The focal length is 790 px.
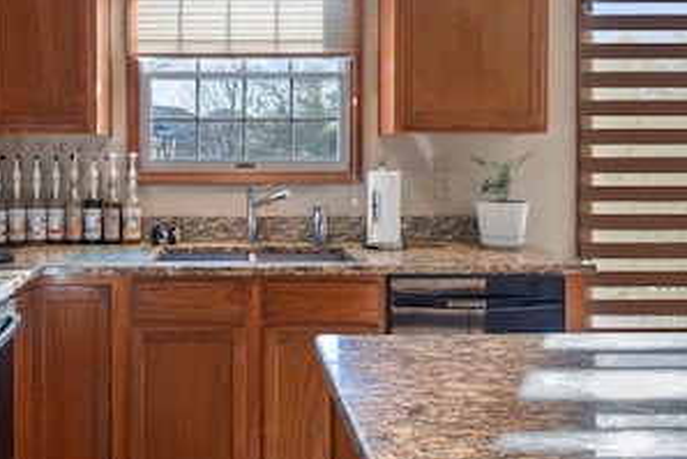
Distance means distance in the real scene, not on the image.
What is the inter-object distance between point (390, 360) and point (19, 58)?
2.18m

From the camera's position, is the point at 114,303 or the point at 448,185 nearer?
the point at 114,303

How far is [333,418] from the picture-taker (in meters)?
1.48

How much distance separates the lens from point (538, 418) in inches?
42.3

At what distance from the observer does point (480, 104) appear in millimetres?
3079

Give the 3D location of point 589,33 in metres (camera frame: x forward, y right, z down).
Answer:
(3.46, 1.03, -0.84)

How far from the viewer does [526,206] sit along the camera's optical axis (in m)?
3.30

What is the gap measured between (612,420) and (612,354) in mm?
416

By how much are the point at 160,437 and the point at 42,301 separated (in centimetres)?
62

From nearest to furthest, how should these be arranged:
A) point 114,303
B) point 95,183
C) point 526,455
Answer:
point 526,455
point 114,303
point 95,183

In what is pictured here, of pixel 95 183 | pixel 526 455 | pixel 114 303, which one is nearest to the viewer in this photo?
pixel 526 455

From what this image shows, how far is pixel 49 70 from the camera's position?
2882 millimetres

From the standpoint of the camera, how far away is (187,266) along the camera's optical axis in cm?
267

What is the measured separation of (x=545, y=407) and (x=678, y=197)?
269cm

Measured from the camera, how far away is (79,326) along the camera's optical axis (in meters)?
2.65

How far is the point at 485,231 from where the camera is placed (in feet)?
11.0

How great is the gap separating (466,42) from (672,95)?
1.05m

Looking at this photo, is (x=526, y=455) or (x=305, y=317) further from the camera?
(x=305, y=317)

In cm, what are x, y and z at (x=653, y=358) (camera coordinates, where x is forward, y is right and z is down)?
(143, 52, 21)

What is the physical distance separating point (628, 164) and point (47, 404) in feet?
8.37

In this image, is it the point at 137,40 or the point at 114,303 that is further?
the point at 137,40

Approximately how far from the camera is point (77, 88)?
2899mm

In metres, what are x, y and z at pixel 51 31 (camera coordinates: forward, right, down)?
(2.87, -1.12, -0.76)
